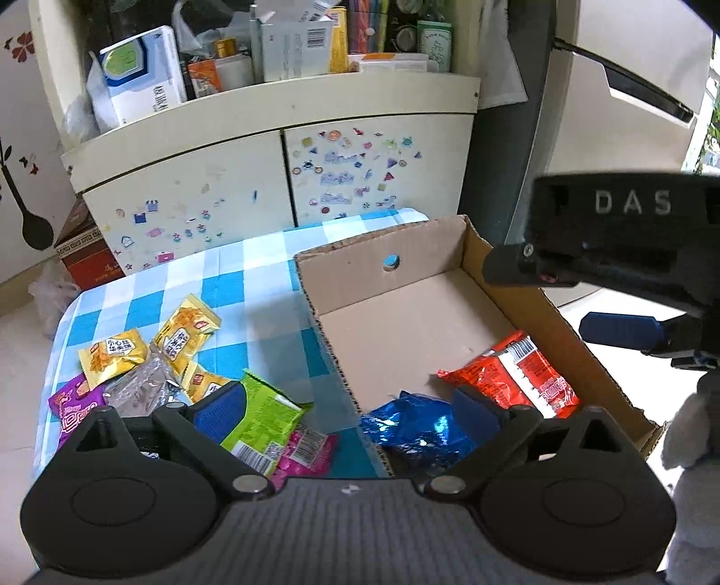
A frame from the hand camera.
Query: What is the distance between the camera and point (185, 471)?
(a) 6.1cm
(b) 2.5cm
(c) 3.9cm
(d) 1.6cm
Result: a
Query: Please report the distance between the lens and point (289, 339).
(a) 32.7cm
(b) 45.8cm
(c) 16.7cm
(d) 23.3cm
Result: a
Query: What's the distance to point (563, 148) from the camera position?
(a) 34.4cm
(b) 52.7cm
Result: a
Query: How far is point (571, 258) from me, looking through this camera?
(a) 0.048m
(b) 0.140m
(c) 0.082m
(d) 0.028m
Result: c
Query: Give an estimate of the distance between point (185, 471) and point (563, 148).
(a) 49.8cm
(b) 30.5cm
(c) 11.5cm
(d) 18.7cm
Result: a
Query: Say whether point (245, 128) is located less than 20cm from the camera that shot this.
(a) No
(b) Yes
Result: a
